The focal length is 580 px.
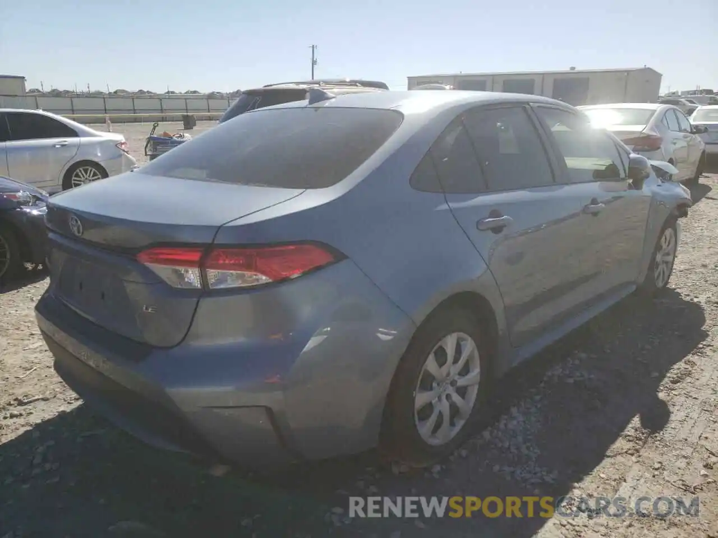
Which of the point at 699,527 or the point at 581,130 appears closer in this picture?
the point at 699,527

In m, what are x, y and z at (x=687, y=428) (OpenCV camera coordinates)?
(1.71, 0.83, 3.04)

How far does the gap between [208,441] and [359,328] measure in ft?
2.15

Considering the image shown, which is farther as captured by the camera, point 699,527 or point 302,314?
point 699,527

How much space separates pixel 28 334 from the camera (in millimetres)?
4133

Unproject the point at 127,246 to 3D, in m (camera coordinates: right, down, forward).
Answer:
(-0.84, -0.08, 2.12)

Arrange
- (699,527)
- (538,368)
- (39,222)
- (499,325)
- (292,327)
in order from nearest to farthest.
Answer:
(292,327) < (699,527) < (499,325) < (538,368) < (39,222)

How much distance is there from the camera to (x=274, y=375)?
1.94 meters

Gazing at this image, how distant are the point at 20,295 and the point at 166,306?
3.72m

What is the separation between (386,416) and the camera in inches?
93.4

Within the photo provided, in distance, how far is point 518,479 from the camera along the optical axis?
260 centimetres

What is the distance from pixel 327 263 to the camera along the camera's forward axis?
2.06 meters

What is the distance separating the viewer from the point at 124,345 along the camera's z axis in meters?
2.15

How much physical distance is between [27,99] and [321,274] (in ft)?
144

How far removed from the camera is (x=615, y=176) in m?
3.95

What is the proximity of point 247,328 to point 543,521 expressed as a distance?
1444 mm

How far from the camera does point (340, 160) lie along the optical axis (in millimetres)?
2463

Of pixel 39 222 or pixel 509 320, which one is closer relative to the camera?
pixel 509 320

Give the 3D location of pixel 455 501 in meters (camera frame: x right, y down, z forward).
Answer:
(0.41, 0.98, 2.46)

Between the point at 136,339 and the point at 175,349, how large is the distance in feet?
0.71

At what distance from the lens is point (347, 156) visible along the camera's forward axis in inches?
97.9

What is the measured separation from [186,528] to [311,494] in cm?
51

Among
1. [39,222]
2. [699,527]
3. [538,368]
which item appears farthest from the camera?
[39,222]
